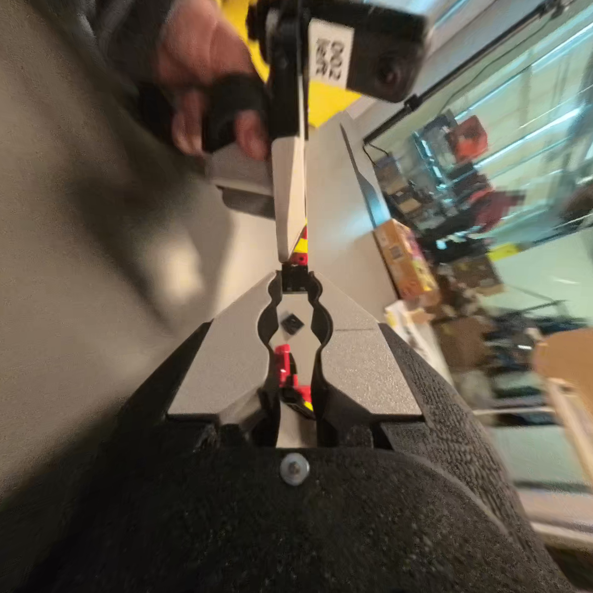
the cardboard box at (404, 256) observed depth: 0.48 m
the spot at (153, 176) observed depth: 0.17 m
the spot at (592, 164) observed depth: 4.05 m
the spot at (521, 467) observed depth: 3.12 m
